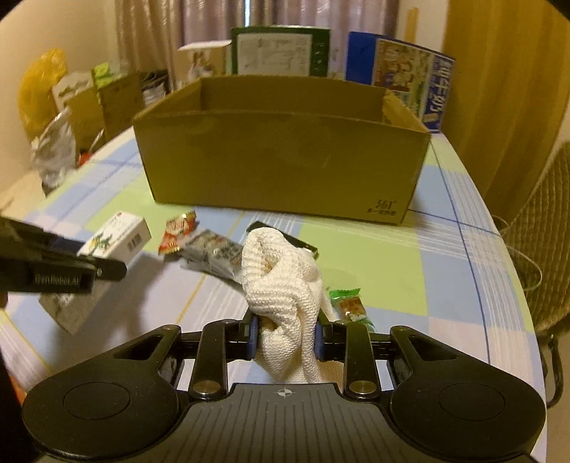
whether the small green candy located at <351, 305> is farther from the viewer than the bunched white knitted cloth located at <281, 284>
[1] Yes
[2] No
[1]

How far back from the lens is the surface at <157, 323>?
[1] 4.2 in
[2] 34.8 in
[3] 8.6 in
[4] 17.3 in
[3]

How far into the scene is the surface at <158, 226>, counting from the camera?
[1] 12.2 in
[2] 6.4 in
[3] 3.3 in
[1]

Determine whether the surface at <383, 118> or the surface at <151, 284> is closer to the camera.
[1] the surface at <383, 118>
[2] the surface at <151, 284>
[2]

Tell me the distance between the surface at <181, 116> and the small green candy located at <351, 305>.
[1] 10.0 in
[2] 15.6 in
[1]

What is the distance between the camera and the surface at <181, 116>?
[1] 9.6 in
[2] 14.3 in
[1]

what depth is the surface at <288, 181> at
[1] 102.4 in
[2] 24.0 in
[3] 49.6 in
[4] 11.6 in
[4]

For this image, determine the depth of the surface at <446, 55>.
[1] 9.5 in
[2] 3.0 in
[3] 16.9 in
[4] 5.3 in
[3]

